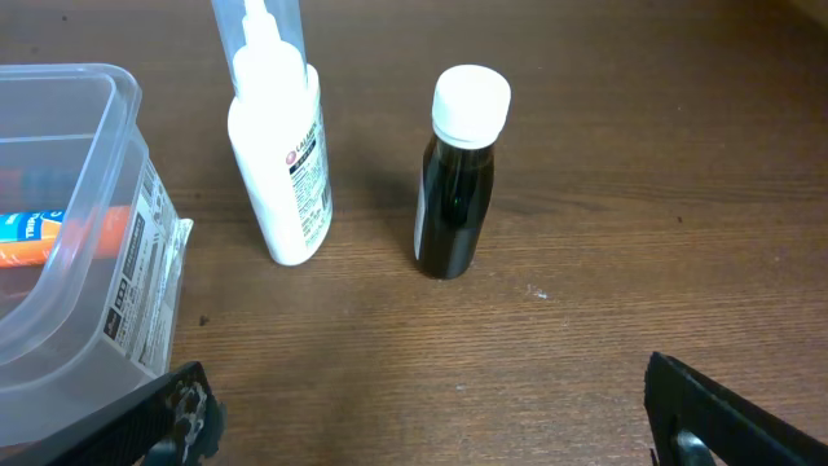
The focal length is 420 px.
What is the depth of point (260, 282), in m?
0.23
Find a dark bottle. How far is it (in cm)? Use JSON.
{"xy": [472, 95], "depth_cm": 16.3}
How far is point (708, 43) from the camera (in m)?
0.43
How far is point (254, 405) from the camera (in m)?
0.19
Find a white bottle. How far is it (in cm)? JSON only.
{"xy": [274, 118], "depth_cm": 16.7}
